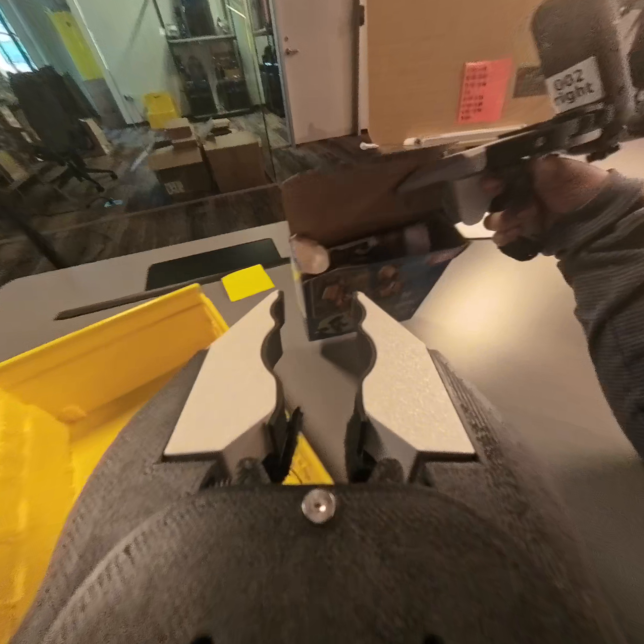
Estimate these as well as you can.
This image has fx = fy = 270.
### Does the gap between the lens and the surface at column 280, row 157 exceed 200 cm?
yes

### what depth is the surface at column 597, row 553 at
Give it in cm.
Roughly 21.4 cm from the viewpoint.

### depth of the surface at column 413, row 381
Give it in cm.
About 8.2 cm.

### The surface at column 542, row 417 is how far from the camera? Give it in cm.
Approximately 29.1 cm.

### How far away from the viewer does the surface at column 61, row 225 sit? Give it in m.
It's about 2.381 m away.

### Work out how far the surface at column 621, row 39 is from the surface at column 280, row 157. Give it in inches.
Around 146.3 in, point to point.

